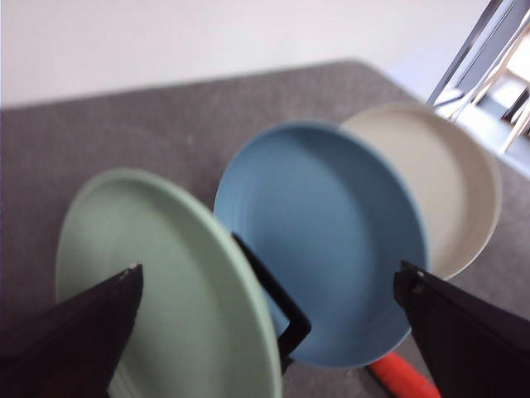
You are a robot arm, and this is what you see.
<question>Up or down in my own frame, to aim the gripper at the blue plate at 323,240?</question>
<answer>Down.</answer>
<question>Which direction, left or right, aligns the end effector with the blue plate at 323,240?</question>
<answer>Right.</answer>
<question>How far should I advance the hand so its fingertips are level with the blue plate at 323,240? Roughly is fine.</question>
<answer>17 cm.</answer>
